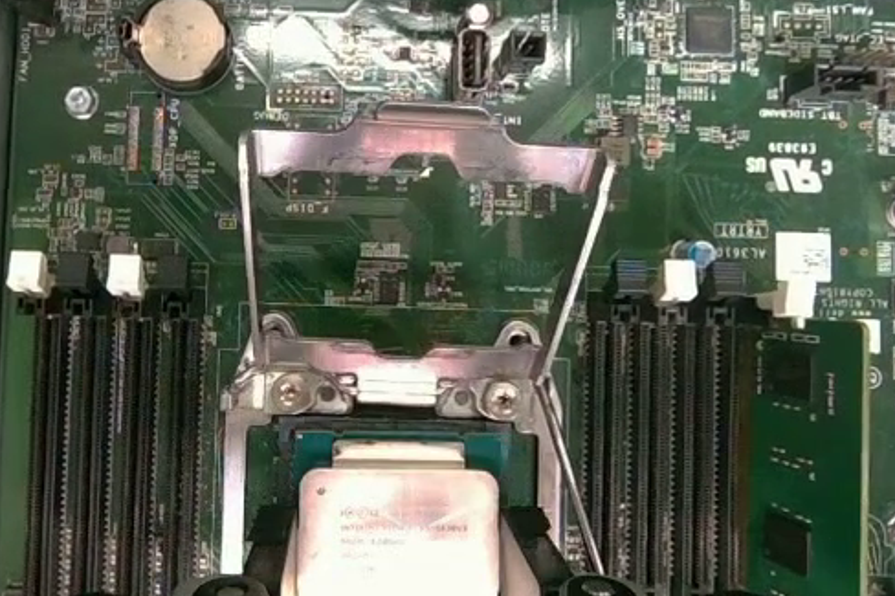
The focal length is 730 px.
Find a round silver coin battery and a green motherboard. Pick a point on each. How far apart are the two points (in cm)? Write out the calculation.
Round silver coin battery: at (176, 44), depth ≈ 16.3 cm
Green motherboard: at (378, 264), depth ≈ 16.6 cm
Difference in the image plane ≈ 6.7 cm
Depth difference = 16.6 − 16.3 = 0.3 cm
Total distance = √(difference in the image plane² + depth difference²) = √(6.7² + 0.3²) = 6.7 cm
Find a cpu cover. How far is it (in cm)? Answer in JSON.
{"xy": [417, 153], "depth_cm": 16.5}
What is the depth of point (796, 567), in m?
0.143
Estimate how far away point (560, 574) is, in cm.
11.7
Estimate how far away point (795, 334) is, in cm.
14.7
